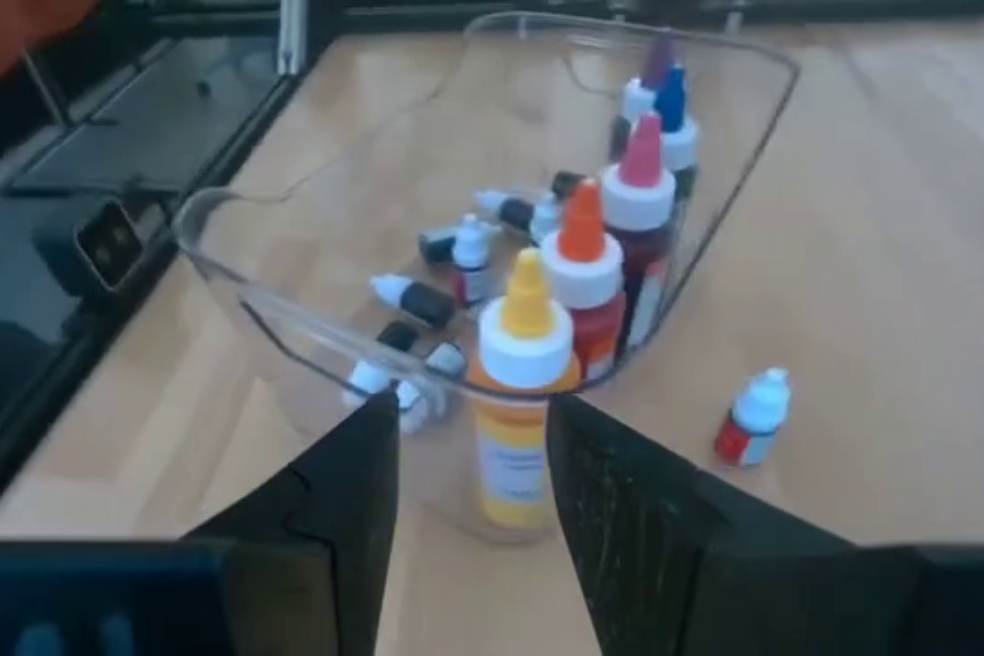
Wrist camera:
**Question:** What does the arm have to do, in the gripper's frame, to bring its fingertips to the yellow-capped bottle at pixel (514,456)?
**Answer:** 1.6 centimetres to the right, 4.5 centimetres down and 6.0 centimetres forward from the fingertips.

